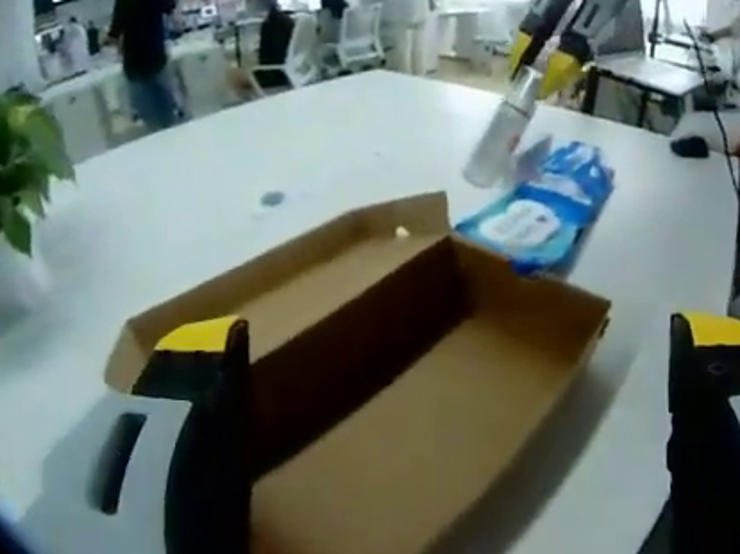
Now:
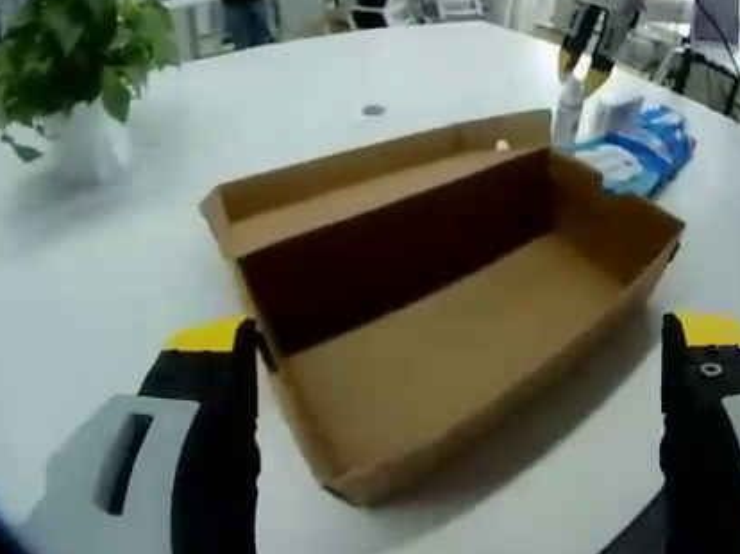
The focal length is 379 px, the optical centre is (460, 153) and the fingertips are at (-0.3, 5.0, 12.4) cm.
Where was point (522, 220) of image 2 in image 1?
[442, 309]
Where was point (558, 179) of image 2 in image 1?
[467, 268]
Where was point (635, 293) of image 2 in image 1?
[579, 371]
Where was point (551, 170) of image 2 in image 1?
[458, 260]
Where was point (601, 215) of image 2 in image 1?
[522, 299]
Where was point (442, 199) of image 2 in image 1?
[347, 313]
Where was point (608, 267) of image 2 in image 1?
[547, 347]
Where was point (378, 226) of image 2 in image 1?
[282, 362]
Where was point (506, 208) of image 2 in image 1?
[419, 307]
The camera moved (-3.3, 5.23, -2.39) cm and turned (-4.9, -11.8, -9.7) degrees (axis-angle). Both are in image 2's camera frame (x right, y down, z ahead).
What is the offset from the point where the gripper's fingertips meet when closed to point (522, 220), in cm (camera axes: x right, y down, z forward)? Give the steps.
In image 1: (442, 309)
Lens distortion: too large to triangulate
Estimated depth ≈ 36.4 cm
Right of the camera ≈ 6.1 cm
Down from the camera ≈ 6.6 cm
Offset = (right, down, depth) - fingertips = (6.1, 6.6, 36.4) - (-0.3, 5.0, 12.4) = (6.4, 1.6, 24.0) cm
Between the fingers? no
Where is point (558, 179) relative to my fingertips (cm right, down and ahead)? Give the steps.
In image 1: (467, 268)
Lens distortion: small
Without the rotation = (467, 268) rotated by (4.9, 11.8, 9.7) degrees = (528, 242)
Parallax in y = 242 - 179 = 63 px
Pixels from centre = 242 - 153 = 89 px
Depth = (focal length × move down - pixels from centre × move ahead) / parallax = (379 × 5.23 - 89 × (-2.39)) / 63 = (1982.17 - (-212.71)) / 63 = 2194.88 / 63 = 34.8 cm
Right of the camera ≈ 9.2 cm
Down from the camera ≈ 2.4 cm
Offset = (right, down, depth) - fingertips = (9.2, 2.4, 34.8) - (-0.3, 5.0, 12.4) = (9.5, -2.6, 22.4) cm
Between the fingers? no
